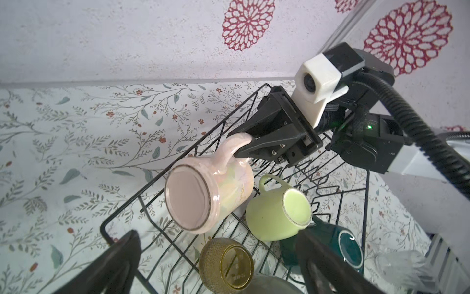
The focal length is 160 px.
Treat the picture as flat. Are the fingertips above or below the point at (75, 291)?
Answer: In the picture, the fingertips are above the point at (75, 291).
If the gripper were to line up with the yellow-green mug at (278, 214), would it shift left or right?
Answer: Confirmed: right.
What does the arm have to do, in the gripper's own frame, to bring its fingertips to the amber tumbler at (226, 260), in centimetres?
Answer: Using the gripper's own axes, the move from the fingertips to the amber tumbler at (226, 260) is 1 centimetre to the right, 14 centimetres down and 7 centimetres forward.
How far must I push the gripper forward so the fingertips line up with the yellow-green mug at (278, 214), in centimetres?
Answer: Still 12 centimetres.
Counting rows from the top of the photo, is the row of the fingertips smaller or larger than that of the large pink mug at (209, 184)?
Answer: The row number is larger for the fingertips.
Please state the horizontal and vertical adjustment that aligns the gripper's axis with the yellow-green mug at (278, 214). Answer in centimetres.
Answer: Move the gripper 9 centimetres to the right and 12 centimetres down.
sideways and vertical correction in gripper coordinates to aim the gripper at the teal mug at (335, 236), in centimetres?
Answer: Aligning the claw with the teal mug at (335, 236) in the gripper frame takes 18 centimetres to the right and 14 centimetres down.
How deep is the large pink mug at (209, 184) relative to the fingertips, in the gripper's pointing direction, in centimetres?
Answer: About 8 centimetres.
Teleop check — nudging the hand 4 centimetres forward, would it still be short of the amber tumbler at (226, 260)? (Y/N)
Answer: Y
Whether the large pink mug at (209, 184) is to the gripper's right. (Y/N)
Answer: N
